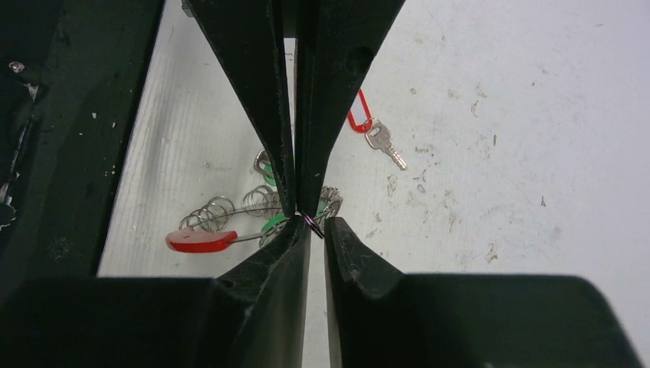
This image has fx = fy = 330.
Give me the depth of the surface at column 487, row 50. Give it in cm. 37.7 centimeters
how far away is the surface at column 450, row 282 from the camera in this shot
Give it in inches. 1.4 inches
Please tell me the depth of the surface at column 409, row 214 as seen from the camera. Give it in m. 0.320 meters
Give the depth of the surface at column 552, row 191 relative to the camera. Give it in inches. 15.0 inches
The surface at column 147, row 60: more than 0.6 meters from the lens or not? no
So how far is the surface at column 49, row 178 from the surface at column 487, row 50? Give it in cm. 43.5 centimeters
